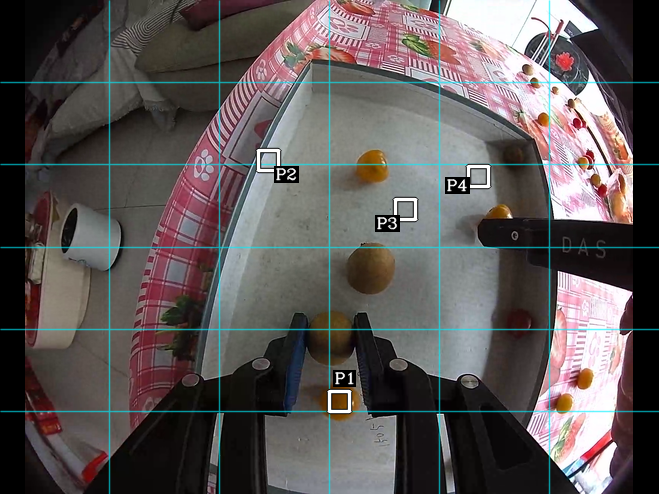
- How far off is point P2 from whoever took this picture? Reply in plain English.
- The depth at point P2 is 13.0cm.
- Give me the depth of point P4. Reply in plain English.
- Point P4 lies at roughly 15.4cm from the camera.
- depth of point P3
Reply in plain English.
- The z-distance from the camera to point P3 is 14.5cm.
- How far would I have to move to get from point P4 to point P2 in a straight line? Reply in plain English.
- The real-world distance between point P4 and point P2 is approximately 15.9cm.
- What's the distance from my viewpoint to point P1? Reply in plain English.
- Point P1 lies at roughly 10.5cm from the camera.
